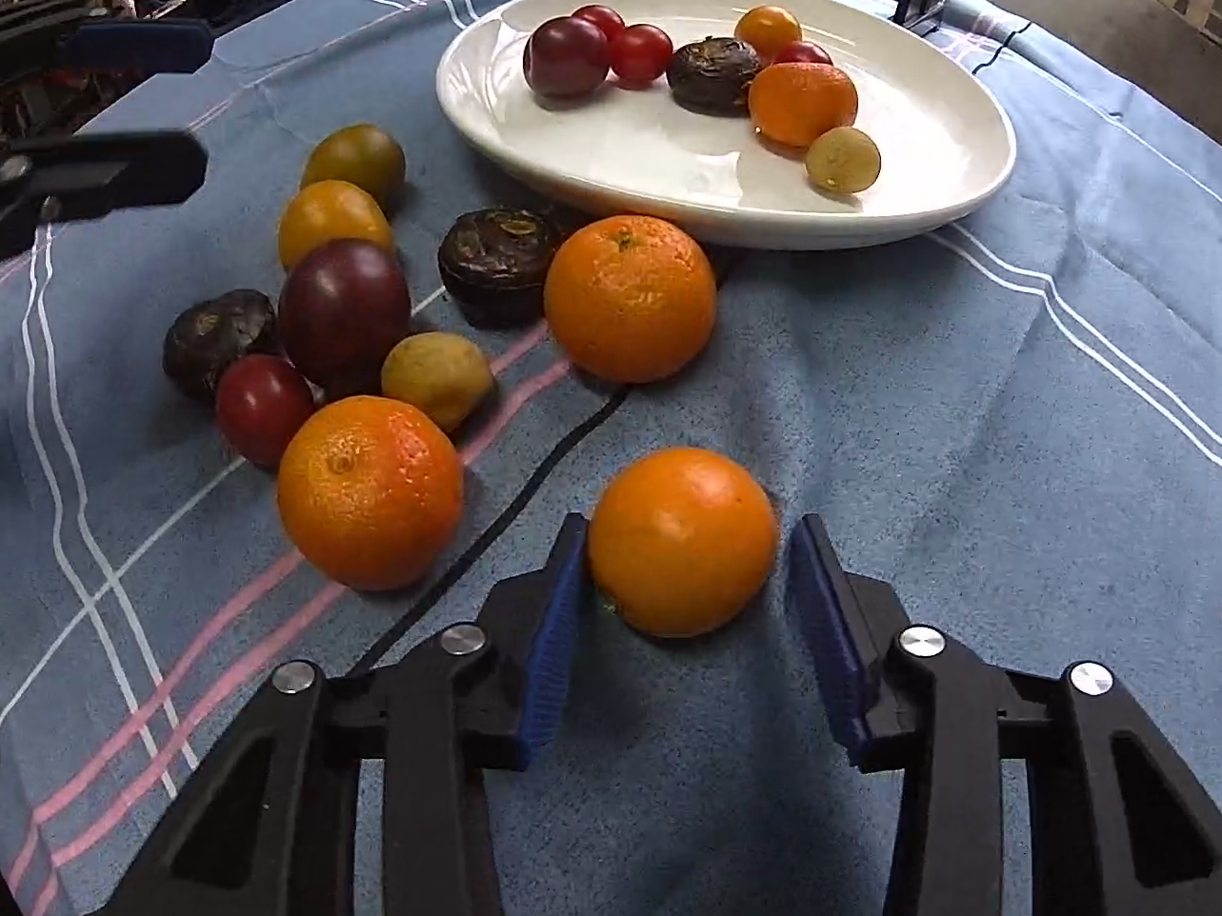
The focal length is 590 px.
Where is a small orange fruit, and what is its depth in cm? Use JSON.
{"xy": [631, 289], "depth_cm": 13.8}
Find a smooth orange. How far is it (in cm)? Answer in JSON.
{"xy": [323, 212], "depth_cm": 14.9}
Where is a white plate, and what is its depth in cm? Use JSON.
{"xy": [614, 152], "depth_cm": 21.7}
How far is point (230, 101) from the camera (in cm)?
24.7
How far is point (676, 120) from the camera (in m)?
0.235
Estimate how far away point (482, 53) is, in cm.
22.8
